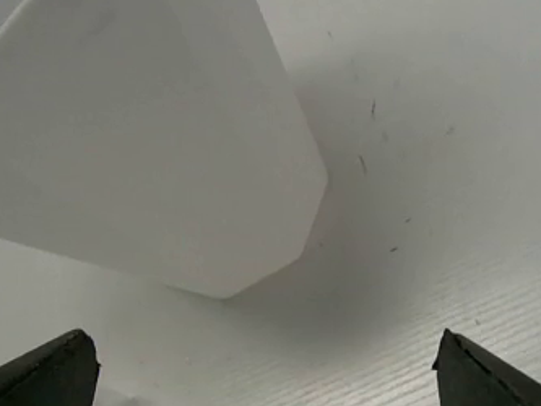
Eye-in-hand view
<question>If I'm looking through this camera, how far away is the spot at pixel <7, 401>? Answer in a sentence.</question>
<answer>Relative to the camera, the spot at pixel <7, 401> sits at a depth of 10.3 cm.</answer>
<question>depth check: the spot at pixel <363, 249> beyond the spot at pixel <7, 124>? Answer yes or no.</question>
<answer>Yes.</answer>
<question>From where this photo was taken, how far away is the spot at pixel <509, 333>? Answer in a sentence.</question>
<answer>Looking through the camera, the spot at pixel <509, 333> is about 37.4 cm away.</answer>
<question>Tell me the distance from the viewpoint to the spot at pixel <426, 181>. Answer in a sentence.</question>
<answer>The scene depth at the spot at pixel <426, 181> is 43.5 cm.</answer>
